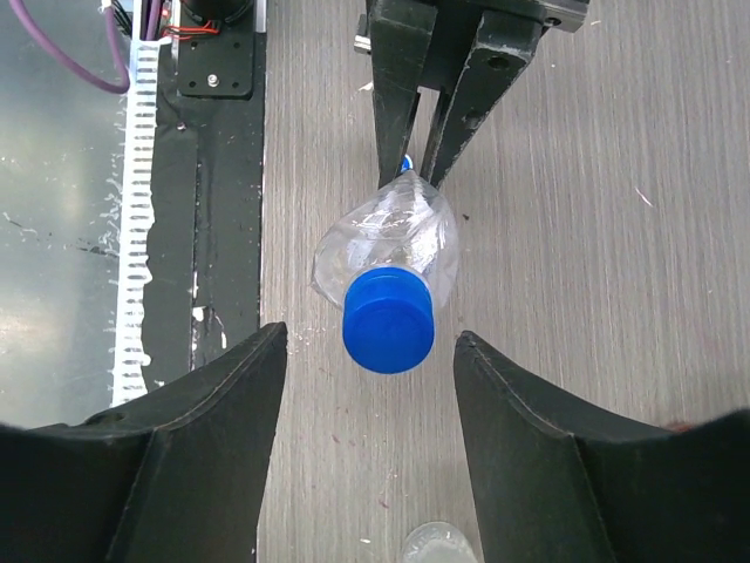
the dark blue cap camera distance	5.4 in.
